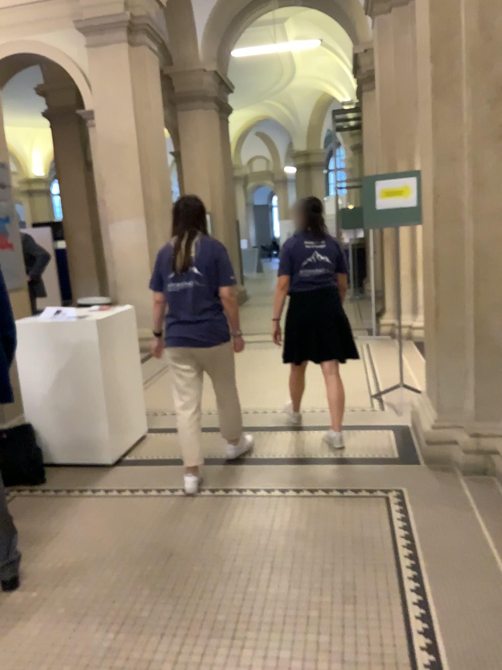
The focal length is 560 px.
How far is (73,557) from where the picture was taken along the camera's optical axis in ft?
8.63

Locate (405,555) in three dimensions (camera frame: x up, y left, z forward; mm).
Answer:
(-990, -678, 2453)

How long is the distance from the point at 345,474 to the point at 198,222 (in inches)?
66.8

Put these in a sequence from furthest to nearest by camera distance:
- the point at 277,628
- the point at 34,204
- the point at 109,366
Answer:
the point at 34,204
the point at 109,366
the point at 277,628

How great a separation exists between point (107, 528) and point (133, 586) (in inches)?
22.0

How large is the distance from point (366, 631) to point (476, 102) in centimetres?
258

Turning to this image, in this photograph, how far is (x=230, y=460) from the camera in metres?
3.59

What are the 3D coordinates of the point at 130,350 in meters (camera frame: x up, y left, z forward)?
(-0.16, 0.82, 3.87)

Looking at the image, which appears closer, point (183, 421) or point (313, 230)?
point (183, 421)

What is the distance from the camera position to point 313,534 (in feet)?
8.82

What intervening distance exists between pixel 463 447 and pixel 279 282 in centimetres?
152

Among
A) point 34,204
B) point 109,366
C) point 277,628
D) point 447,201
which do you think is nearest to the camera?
point 277,628

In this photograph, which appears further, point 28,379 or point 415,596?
point 28,379

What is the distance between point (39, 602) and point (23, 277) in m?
2.56

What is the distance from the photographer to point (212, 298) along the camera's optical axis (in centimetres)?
322

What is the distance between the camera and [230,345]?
10.9 feet

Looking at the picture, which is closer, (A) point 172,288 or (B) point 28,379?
(A) point 172,288

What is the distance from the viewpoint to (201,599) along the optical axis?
2262 millimetres

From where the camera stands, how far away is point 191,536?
2.75 meters

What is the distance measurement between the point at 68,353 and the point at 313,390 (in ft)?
7.13

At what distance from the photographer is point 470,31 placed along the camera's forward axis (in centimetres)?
296

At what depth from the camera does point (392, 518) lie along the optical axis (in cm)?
277

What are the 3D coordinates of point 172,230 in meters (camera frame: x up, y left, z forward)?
(0.57, 0.46, 3.31)
